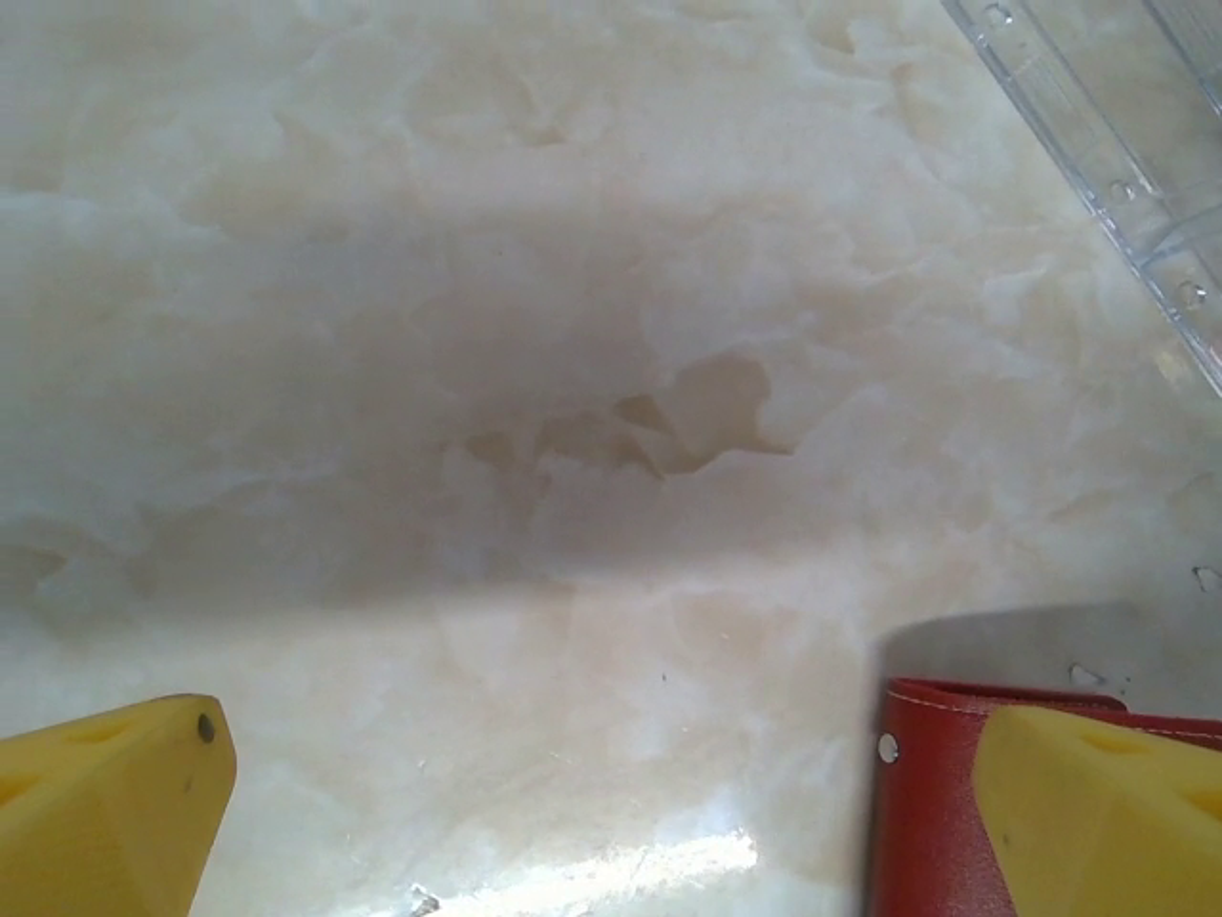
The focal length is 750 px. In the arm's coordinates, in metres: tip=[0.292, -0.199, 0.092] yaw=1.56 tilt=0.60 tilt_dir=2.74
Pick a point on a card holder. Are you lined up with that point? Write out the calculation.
Card holder: at (928, 803)
Spot straight below the gripper: (514, 649)
Offset right in the picture: about 0.093 m
Offset up in the picture: about -0.035 m
Picture right, in the arm's axes = (cos(yaw), sin(yaw)) = (cos(1.56), sin(1.56)) = (0.011, 1.000)
Picture up, in the arm's axes = (-sin(yaw), cos(yaw)) = (-1.000, 0.011)
Move = offset right * picture right + offset up * picture up = 0.093 * (0.011, 1.000) + (-0.035) * (-1.000, 0.011) = (0.036, 0.093) m
Target = tip + move = (0.292, -0.199) + (0.036, 0.093) = (0.328, -0.106) m
Distance to move = sqrt(0.036^2 + 0.093^2) = 0.100 m
Lined up (within 0.02 m)? 0.100 >= 0.02, so no
